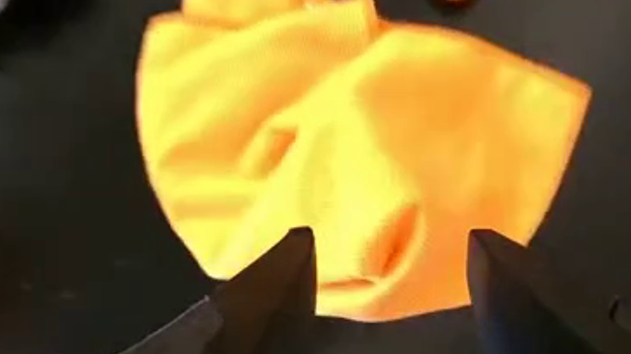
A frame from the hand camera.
nearer the camera, the crumpled orange towel at (338, 158) or pixel (473, 334)	The crumpled orange towel at (338, 158)
closer one (pixel (193, 113), pixel (0, 37))	Pixel (193, 113)
camera proximity pixel (169, 188) vs pixel (379, 214)	Pixel (379, 214)
pixel (110, 183) z-depth	31.0 cm
3D dist pixel (473, 334) to the crumpled orange towel at (338, 158)	12.1 cm
pixel (480, 235) distance from lens	10.2 cm
true distance pixel (0, 37) to pixel (110, 183)	10.5 cm
